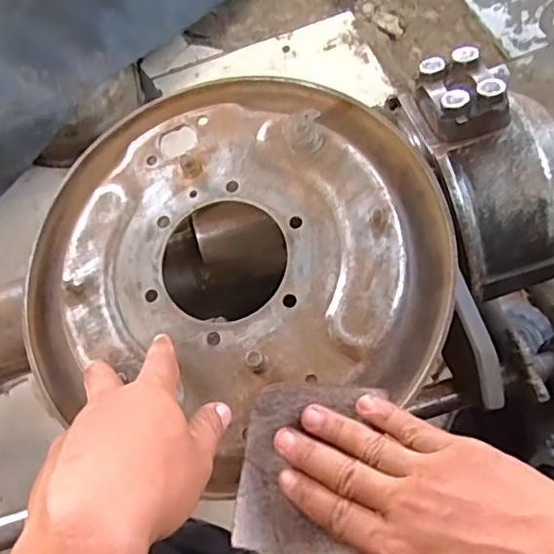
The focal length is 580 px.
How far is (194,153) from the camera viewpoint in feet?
1.430

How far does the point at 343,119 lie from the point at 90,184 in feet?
0.674

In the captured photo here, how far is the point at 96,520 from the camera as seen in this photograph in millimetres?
228

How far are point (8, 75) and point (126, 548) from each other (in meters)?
0.700

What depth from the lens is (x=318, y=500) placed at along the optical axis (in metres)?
0.332

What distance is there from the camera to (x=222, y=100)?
461 mm

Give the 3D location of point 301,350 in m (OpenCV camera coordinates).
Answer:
(0.016, 0.047, 0.376)

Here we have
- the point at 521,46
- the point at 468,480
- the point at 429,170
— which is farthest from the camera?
the point at 521,46

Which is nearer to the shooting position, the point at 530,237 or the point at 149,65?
the point at 530,237

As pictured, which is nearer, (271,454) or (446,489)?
(446,489)

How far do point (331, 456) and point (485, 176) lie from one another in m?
0.224

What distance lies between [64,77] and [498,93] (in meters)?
0.585

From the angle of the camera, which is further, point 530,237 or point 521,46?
point 521,46

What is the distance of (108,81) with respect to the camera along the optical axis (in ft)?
2.567

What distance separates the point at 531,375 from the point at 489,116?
17.6cm

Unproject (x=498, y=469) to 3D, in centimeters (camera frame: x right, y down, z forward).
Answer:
(10.9, 9.5, 29.4)

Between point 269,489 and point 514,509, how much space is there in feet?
0.459

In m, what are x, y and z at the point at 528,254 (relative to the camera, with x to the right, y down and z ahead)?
(0.186, -0.017, 0.438)

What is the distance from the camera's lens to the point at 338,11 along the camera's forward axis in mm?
944

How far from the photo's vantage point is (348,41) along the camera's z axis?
91.3 centimetres

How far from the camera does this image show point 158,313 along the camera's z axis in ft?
1.320

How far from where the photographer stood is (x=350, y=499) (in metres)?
0.326

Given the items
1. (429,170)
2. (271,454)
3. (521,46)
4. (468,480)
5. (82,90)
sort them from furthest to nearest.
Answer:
(521,46) → (82,90) → (429,170) → (271,454) → (468,480)
